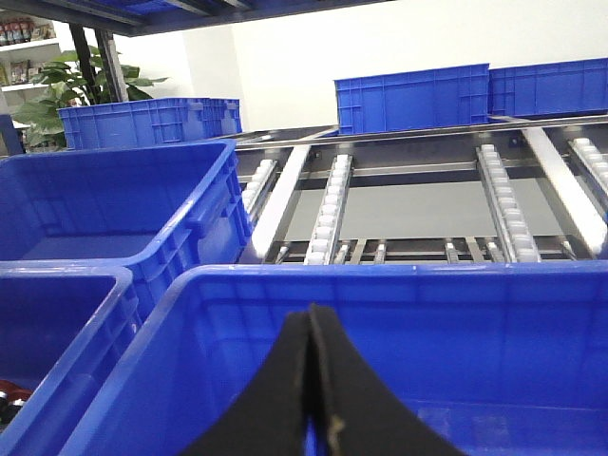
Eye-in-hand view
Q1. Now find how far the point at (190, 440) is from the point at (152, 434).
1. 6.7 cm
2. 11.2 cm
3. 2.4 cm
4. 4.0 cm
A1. 1. 6.7 cm

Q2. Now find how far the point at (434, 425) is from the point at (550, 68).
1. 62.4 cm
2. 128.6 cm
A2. 2. 128.6 cm

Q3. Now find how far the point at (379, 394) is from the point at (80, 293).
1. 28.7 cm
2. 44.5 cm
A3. 2. 44.5 cm

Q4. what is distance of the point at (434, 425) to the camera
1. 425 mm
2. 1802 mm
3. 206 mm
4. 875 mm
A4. 1. 425 mm

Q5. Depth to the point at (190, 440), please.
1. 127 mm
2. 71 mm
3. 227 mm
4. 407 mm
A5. 4. 407 mm

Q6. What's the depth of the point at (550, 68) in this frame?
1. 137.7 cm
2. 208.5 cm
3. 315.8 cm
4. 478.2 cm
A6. 1. 137.7 cm

